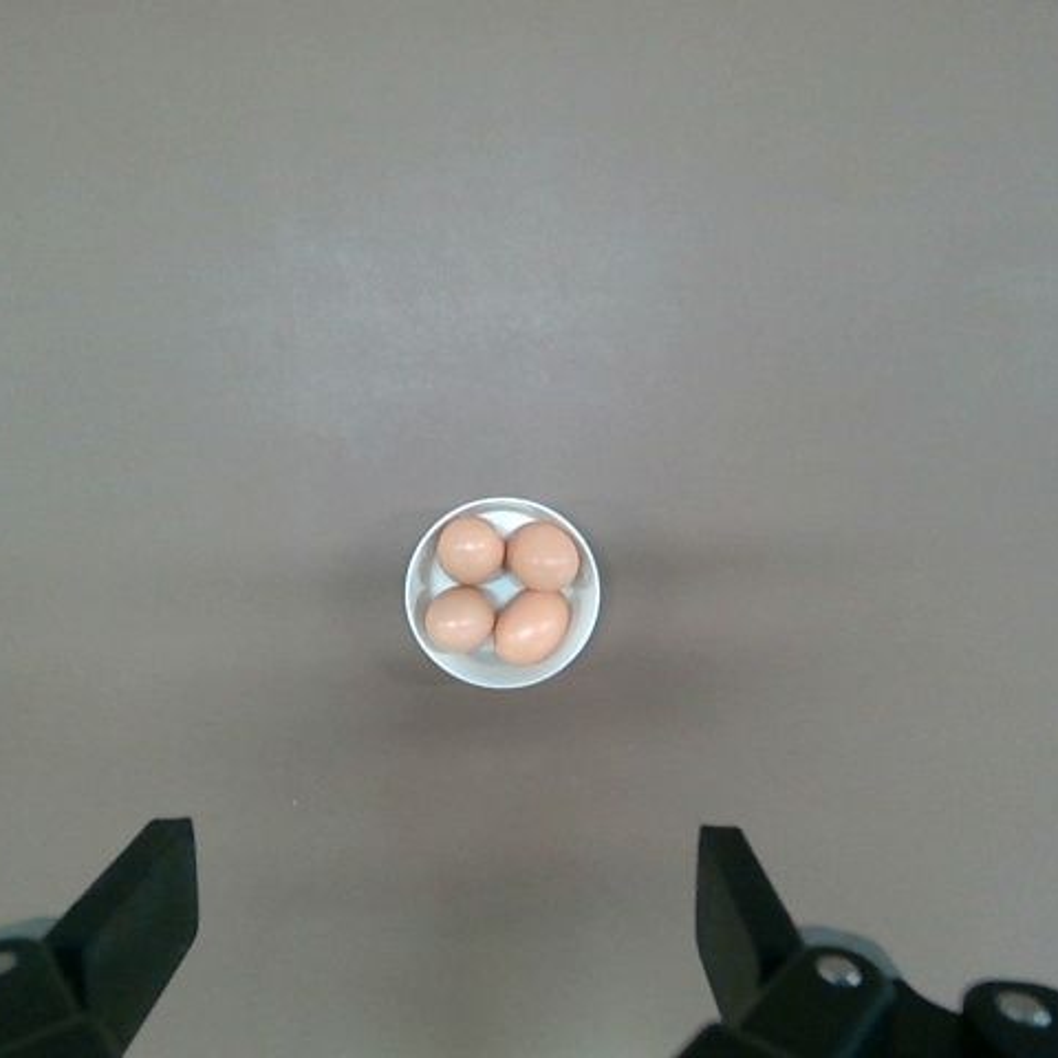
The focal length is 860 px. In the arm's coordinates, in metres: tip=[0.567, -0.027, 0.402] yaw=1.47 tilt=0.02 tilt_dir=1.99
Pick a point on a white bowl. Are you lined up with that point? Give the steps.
White bowl: at (477, 666)
Where the gripper would land: (474, 570)
Offset right in the image ≈ 0.001 m
Offset up in the image ≈ -0.062 m
Image right, in the arm's axes = (cos(yaw), sin(yaw)) = (cos(1.47), sin(1.47)) = (0.101, 0.995)
Image up, in the arm's axes = (-sin(yaw), cos(yaw)) = (-0.995, 0.101)
Move = offset right × image right + offset up × image up = 0.001 × (0.101, 0.995) + (-0.062) × (-0.995, 0.101) = (0.062, -0.005) m
New position = tip + move = (0.567, -0.027) + (0.062, -0.005) = (0.629, -0.032) m
Distance to move = √(0.062² + (-0.005)²) = 0.062 m
Lined up (within 0.02 m)? 0.062 ≥ 0.02, so no
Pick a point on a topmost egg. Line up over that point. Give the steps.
Topmost egg: at (468, 545)
Where the gripper would land: (474, 570)
Offset right in the image ≈ -0.003 m
Offset up in the image ≈ 0.016 m
Image right, in the arm's axes = (cos(yaw), sin(yaw)) = (cos(1.47), sin(1.47)) = (0.101, 0.995)
Image up, in the arm's axes = (-sin(yaw), cos(yaw)) = (-0.995, 0.101)
Move = offset right × image right + offset up × image up = -0.003 × (0.101, 0.995) + 0.016 × (-0.995, 0.101) = (-0.016, -0.001) m
New position = tip + move = (0.567, -0.027) + (-0.016, -0.001) = (0.551, -0.028) m
Distance to move = √((-0.016)² + (-0.001)²) = 0.016 m
Already lined up (within 0.02 m)? 0.016 < 0.02, so yes
